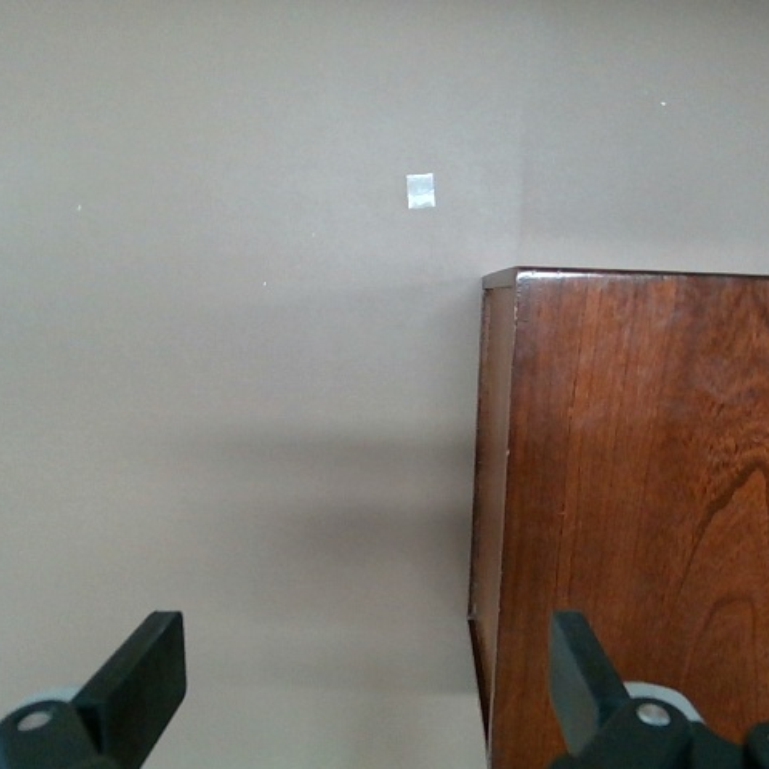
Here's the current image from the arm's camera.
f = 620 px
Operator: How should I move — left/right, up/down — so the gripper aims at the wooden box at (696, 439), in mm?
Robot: right by 188 mm; up by 13 mm
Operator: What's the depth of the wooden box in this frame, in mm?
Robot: 380 mm
